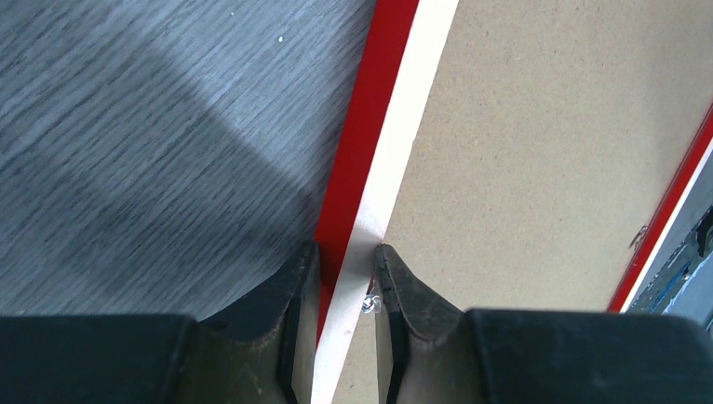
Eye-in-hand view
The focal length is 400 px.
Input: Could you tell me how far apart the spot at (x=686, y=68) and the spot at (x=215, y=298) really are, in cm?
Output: It comes to 31.6 centimeters.
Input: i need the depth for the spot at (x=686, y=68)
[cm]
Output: I'd say 26.3 centimeters.
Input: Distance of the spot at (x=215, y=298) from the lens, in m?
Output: Looks like 0.139 meters.
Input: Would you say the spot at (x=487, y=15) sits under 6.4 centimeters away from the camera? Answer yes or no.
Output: No.
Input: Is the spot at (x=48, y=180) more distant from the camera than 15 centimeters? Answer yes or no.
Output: No.
